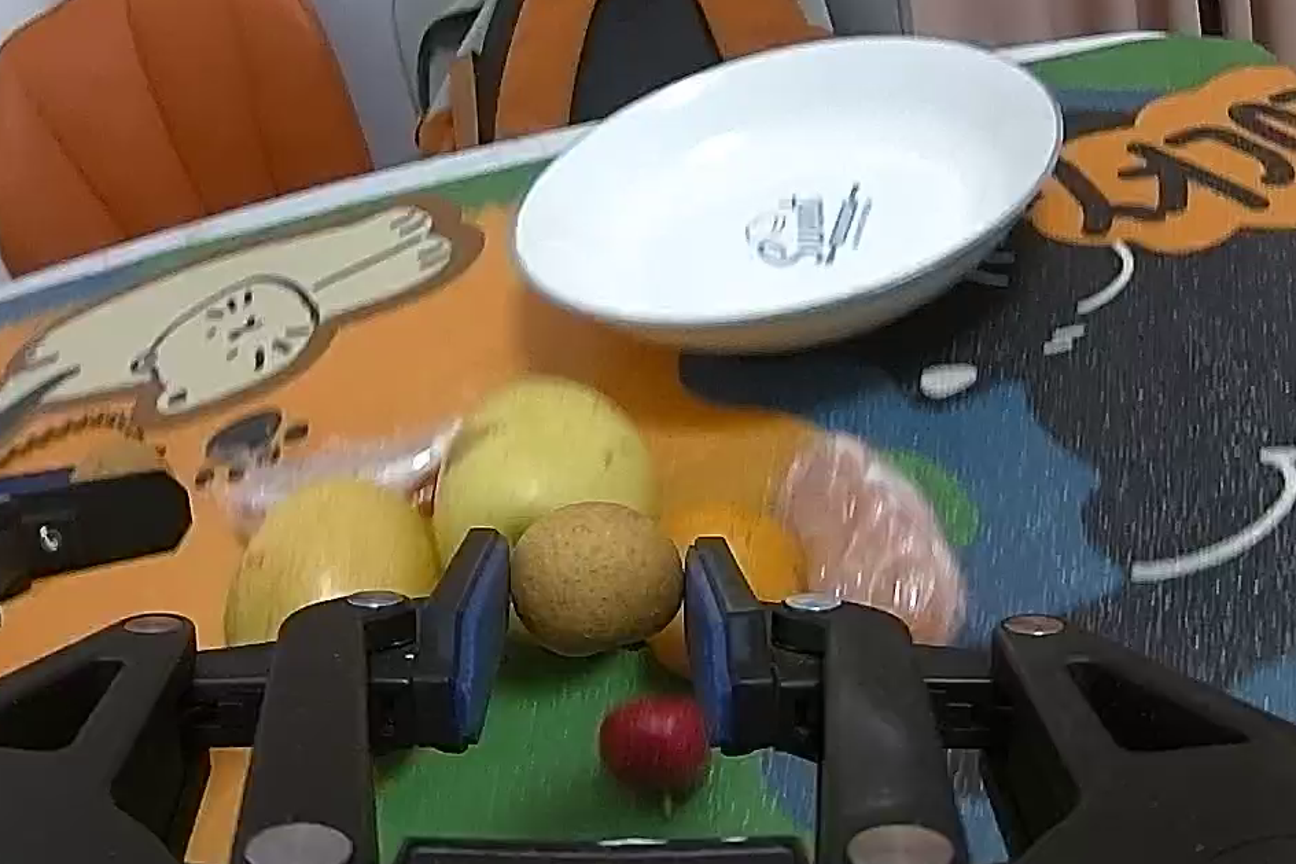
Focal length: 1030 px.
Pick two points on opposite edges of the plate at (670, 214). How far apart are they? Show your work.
True size ~ 19.3 cm
Edges: (519, 267), (1061, 131)
Apparent size = sqrt((1061 - 519)**2 + (267 - 131)**2) = 559 px
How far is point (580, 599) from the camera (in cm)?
13.5
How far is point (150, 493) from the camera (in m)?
0.193
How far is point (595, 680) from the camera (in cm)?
24.9
